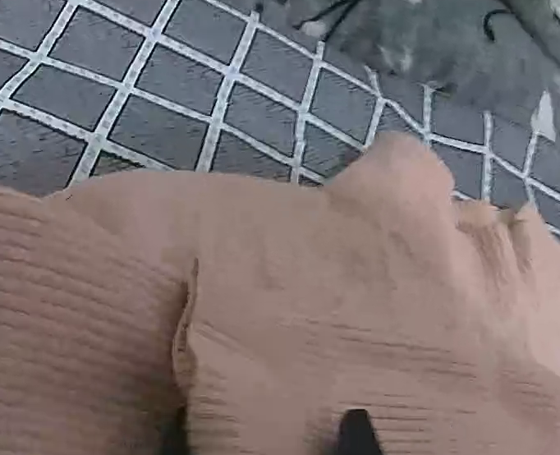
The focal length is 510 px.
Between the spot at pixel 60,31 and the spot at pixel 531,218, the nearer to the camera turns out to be the spot at pixel 60,31.
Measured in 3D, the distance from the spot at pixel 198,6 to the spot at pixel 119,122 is 9.0 centimeters.
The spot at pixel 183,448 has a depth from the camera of 9.4 centimeters.
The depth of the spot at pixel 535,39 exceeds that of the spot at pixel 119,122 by 13.2 centimeters.
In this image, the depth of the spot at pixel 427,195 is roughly 22.0 centimeters.
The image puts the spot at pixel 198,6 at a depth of 24.2 centimeters.
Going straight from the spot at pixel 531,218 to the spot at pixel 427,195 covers 9.4 centimeters.
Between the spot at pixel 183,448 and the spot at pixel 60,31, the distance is 18.9 centimeters.
